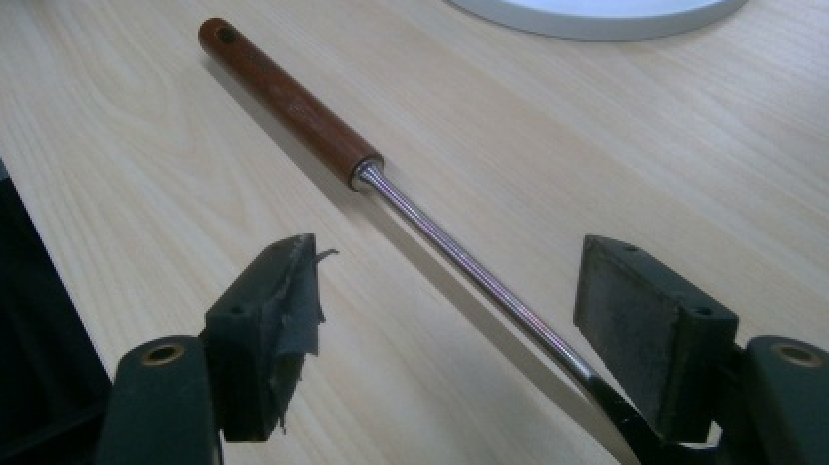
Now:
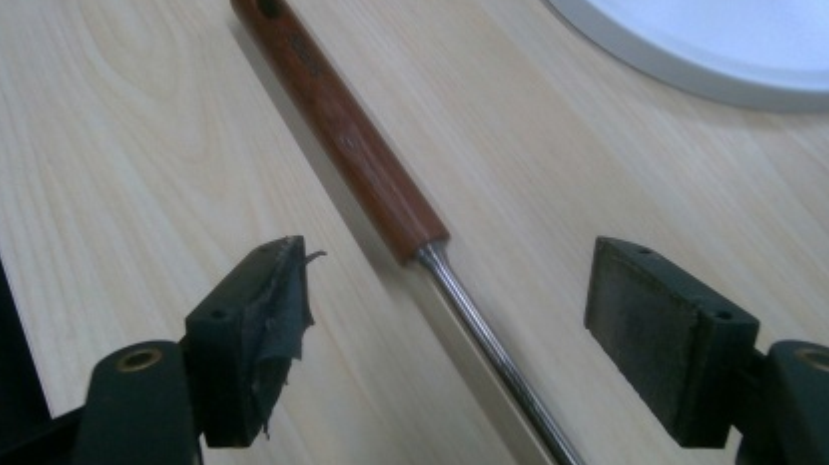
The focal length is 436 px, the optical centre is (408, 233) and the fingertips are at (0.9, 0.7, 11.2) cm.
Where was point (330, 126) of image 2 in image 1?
[281, 101]
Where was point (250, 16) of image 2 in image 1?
[214, 47]
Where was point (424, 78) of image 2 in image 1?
[357, 68]
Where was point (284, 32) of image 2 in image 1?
[239, 49]
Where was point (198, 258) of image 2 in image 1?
[211, 236]
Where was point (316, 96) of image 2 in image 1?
[268, 84]
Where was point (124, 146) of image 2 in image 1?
[131, 156]
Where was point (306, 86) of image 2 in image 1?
[260, 80]
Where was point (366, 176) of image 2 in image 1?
[311, 127]
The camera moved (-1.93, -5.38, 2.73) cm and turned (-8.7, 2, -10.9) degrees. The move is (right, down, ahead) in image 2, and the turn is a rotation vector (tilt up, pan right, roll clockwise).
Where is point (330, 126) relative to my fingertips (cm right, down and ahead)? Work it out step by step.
Match in image 1: (281, 101)
Lens distortion: small
Without the rotation = (281, 101) rotated by (8.7, -2, 10.9) degrees = (292, -2)
Disparity in y = -2 - 126 = -128 px
Pixels from centre = -2 - 233 = -235 px
Depth = (focal length * move down - pixels from centre * move ahead) / disparity = (436 * (-5.38) - (-235) * 2.73) / (-128) = (-2345.68 - (-641.55)) / (-128) = -1704.13 / (-128) = 13.3 cm
Right of the camera = (x - centre x) * depth / focal length = (330 - 408) * 13.3 / 436 = -2.4 cm
Down from the camera = (y - centre y) * depth / focal length = (126 - 233) * 13.3 / 436 = -3.3 cm
From the fingertips = (right, down, depth) - fingertips = (-2.4, -3.3, 13.3) - (0.9, 0.7, 11.2) = (-3.3, -4.0, 2.1) cm
Is that point where the fingertips would close? no
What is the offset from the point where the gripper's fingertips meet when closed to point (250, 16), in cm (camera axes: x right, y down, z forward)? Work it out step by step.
Match in image 1: (214, 47)
Lens distortion: small
Without the rotation = (214, 47) rotated by (8.7, -2, 10.9) degrees = (227, -81)
Disparity in y = -81 - 16 = -97 px
Pixels from centre = -81 - 233 = -314 px
Depth = (focal length * move down - pixels from centre * move ahead) / disparity = (436 * (-5.38) - (-314) * 2.73) / (-97) = (-2345.68 - (-857.22)) / (-97) = -1488.46 / (-97) = 15.3 cm
Right of the camera = (x - centre x) * depth / focal length = (250 - 408) * 15.3 / 436 = -5.5 cm
Down from the camera = (y - centre y) * depth / focal length = (16 - 233) * 15.3 / 436 = -7.6 cm
From the fingertips = (right, down, depth) - fingertips = (-5.5, -7.6, 15.3) - (0.9, 0.7, 11.2) = (-6.4, -8.3, 4.1) cm
Is that point where the fingertips would close? no
